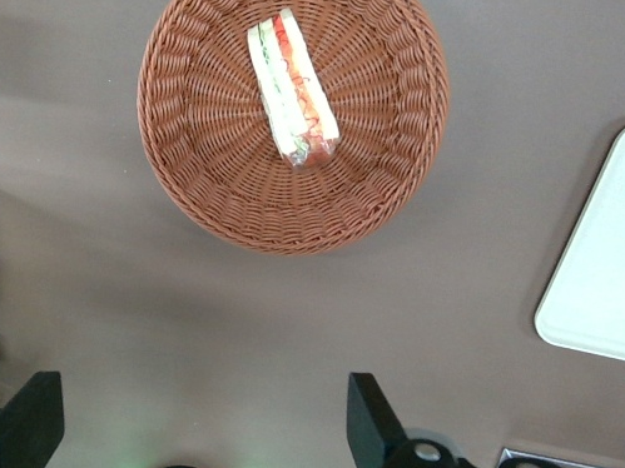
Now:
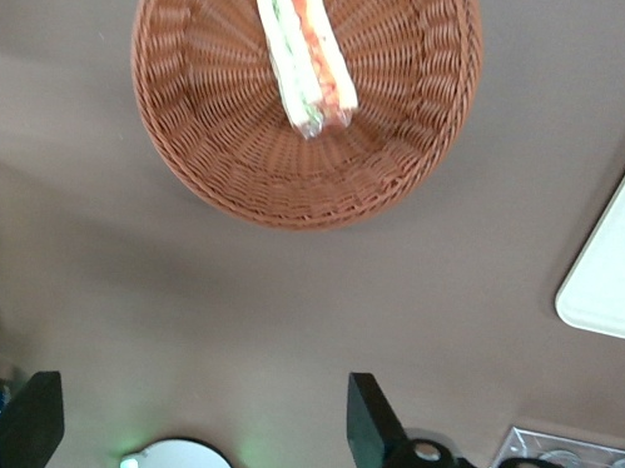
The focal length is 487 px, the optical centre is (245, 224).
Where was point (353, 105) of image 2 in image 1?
[336, 137]
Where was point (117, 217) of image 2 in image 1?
[120, 246]
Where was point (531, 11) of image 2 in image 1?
[491, 56]
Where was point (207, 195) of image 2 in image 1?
[205, 223]
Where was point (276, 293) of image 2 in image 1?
[271, 317]
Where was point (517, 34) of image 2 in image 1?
[481, 75]
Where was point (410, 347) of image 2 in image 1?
[400, 369]
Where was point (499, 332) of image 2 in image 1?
[484, 352]
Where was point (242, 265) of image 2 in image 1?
[238, 291]
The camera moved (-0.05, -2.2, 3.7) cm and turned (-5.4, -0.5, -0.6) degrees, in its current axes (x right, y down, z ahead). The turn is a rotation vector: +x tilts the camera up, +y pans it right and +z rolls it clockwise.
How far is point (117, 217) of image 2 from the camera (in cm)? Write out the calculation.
Match in image 1: (120, 246)
Lens distortion: small
Corrected for the turn = (120, 246) rotated by (5.4, 0.5, 0.6) degrees = (125, 199)
Parallax in y = 199 - 217 = -18 px
Pixels from centre = 199 - 224 = -25 px
Depth = (focal length * move down - pixels from centre * move ahead) / parallax = (487 * (-2.2) - (-25) * 3.7) / (-18) = (-1071.4 - (-92.5)) / (-18) = -978.9 / (-18) = 54.4 cm
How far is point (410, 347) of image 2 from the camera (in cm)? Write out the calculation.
Match in image 1: (400, 369)
Lens distortion: small
Corrected for the turn = (400, 369) rotated by (5.4, 0.5, 0.6) degrees = (400, 322)
Parallax in y = 322 - 347 = -25 px
Pixels from centre = 322 - 224 = 98 px
Depth = (focal length * move down - pixels from centre * move ahead) / parallax = (487 * (-2.2) - 98 * 3.7) / (-25) = (-1071.4 - 362.6) / (-25) = -1434 / (-25) = 57.4 cm
